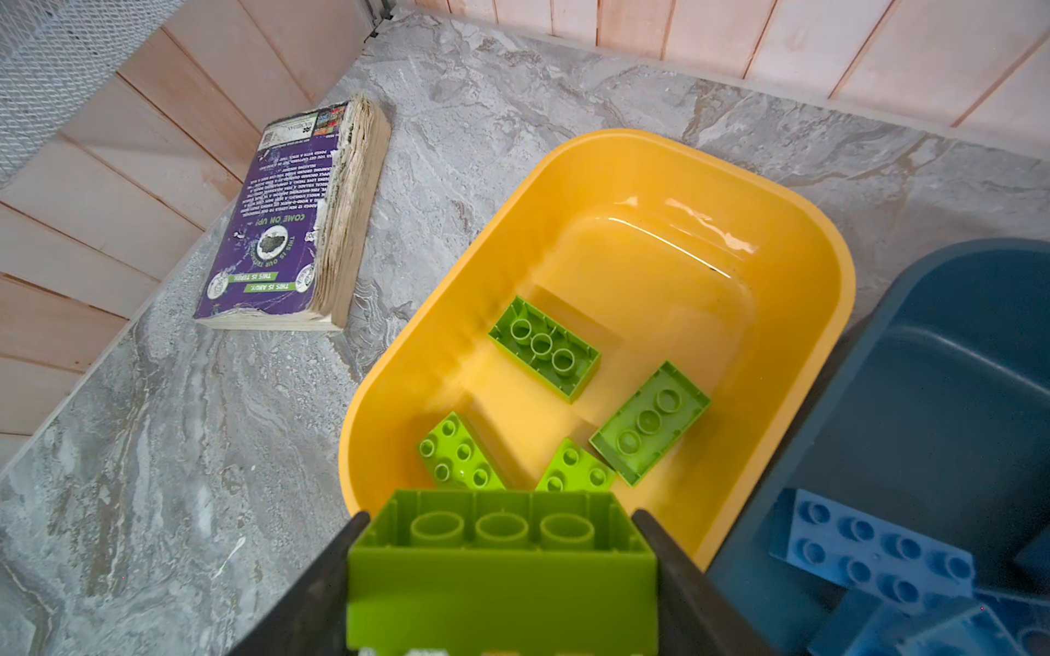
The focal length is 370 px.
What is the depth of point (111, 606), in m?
0.25
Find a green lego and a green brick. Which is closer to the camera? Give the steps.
Green lego: pixel (490, 570), depth ≈ 7.2 cm
Green brick: pixel (526, 333), depth ≈ 23.5 cm
Comparison: 7.2 < 23.5
Answer: green lego
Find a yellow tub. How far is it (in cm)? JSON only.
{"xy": [676, 258], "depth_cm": 24.1}
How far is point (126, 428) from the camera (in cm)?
29.8
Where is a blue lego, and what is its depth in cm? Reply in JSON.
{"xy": [865, 554], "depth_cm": 16.2}
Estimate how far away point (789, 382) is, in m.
0.15
